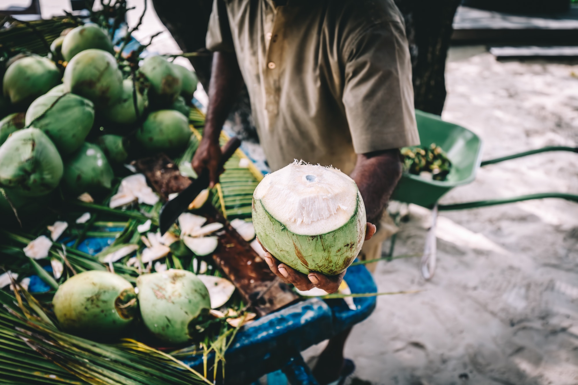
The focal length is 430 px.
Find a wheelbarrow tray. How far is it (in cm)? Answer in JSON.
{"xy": [455, 151], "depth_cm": 161.6}
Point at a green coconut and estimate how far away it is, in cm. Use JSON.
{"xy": [310, 217], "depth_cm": 65.2}
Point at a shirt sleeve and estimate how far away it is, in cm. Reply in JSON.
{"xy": [379, 89], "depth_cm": 83.4}
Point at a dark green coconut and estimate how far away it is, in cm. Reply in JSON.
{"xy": [62, 119], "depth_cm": 100.1}
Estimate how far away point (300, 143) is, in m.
1.05
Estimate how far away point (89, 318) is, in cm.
77.3
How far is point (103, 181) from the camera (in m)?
1.08
